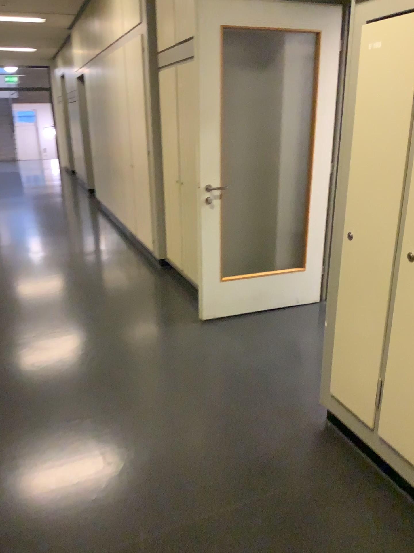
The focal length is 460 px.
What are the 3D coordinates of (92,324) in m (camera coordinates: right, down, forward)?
(-0.85, 0.36, 3.42)

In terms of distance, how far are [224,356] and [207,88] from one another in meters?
1.70

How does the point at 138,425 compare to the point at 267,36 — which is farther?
the point at 267,36

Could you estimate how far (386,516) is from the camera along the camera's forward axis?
1.75 m

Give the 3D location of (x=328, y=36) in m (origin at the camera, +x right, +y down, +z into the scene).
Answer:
(0.81, -1.60, 3.03)

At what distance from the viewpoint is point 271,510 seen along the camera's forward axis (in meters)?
1.79

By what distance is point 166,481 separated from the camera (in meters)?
1.94

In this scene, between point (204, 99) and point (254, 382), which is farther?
point (204, 99)

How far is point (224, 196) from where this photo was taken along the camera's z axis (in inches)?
139

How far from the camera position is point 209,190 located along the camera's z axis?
3.09 m

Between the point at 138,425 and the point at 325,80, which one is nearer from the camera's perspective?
the point at 138,425

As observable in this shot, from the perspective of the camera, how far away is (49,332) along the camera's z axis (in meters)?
3.30

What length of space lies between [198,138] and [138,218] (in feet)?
6.56

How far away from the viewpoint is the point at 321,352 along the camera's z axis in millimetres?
2385

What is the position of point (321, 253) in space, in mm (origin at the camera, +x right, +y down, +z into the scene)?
(889, -183, 3546)

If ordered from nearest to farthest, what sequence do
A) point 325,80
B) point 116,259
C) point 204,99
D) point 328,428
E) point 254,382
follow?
1. point 328,428
2. point 254,382
3. point 204,99
4. point 325,80
5. point 116,259

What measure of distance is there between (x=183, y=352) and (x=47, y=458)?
1.12 meters

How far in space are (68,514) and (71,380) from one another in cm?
99

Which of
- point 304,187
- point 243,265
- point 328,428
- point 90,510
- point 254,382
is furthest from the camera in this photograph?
point 243,265

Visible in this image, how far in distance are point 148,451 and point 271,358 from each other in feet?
3.56

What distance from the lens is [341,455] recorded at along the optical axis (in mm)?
2073

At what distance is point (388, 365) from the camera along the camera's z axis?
5.83 feet

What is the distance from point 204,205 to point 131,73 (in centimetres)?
235
